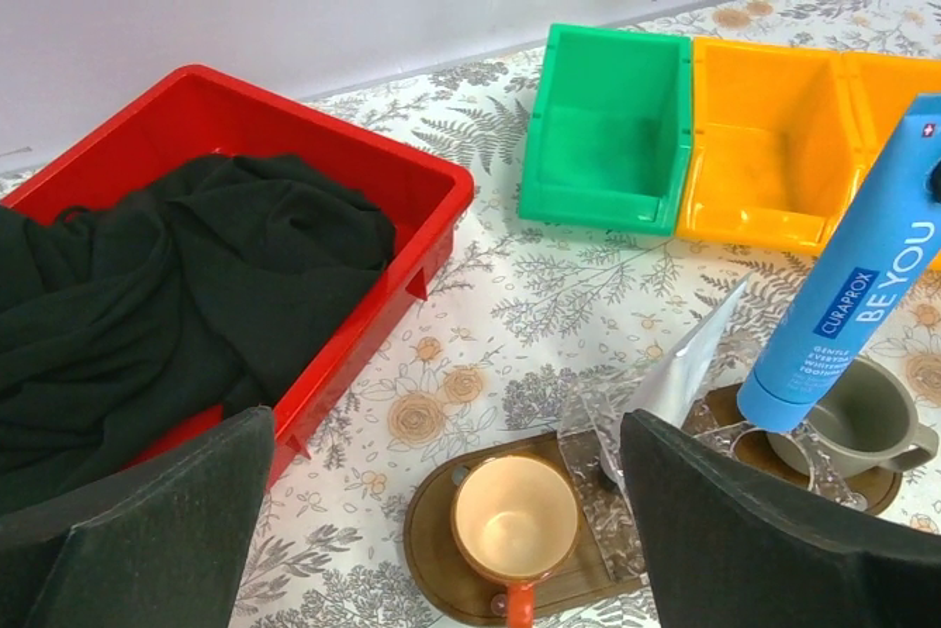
please estimate depth for the blue toothpaste tube at x=895, y=228
=> 19.5 centimeters
Checking alignment with the orange cup at x=514, y=513: does the arm go left or right?
=> Right
How much reach is still needed along the approach axis to get level with the orange cup at x=514, y=513?
=> 4.9 centimeters
